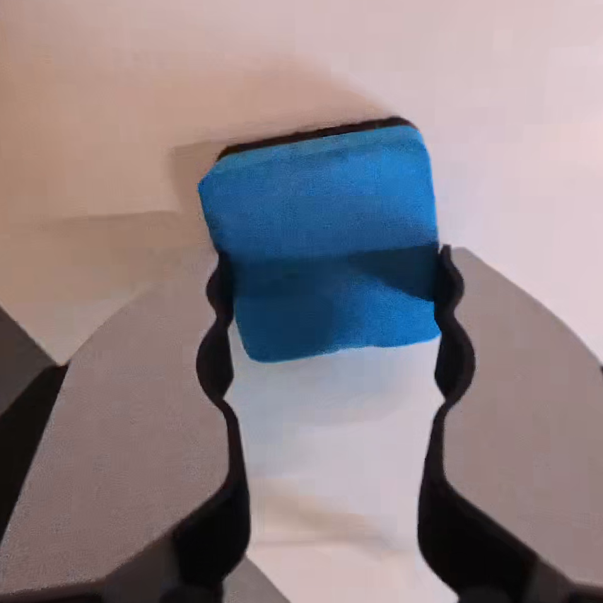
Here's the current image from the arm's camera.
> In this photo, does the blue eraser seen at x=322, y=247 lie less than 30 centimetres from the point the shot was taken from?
Yes.
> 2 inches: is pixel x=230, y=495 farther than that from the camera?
Yes.
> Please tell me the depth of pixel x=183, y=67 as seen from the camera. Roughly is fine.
13 centimetres.
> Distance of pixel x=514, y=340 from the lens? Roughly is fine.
10 centimetres.
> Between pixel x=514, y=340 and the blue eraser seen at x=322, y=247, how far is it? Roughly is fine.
5 centimetres.
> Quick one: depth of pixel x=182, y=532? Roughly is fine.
7 centimetres.
